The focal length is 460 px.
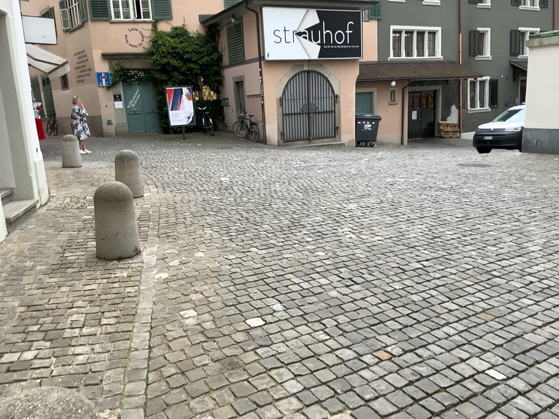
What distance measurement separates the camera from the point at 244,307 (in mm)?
3178

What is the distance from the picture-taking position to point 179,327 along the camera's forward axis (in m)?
2.92

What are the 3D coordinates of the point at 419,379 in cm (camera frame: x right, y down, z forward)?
(74, 87, 238)

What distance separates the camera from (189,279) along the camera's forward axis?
3680mm

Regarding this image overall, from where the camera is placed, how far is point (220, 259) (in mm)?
4109

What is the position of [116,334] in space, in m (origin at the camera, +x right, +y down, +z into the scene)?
(-0.98, 0.76, 2.86)

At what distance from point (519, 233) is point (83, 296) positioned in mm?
4335

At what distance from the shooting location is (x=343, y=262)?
4062 mm

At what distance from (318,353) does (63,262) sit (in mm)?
2615

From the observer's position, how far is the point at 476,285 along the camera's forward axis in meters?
3.60

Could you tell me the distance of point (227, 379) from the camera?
2.37 m

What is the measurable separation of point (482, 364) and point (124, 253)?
305cm

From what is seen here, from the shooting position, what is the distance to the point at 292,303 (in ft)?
10.7

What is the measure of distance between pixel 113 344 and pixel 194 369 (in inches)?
22.9

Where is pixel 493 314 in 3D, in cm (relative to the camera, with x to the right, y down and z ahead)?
(147, 70, 313)

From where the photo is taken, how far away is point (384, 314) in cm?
310

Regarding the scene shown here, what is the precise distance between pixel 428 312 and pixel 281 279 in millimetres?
1124

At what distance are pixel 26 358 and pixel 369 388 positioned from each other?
1.88m
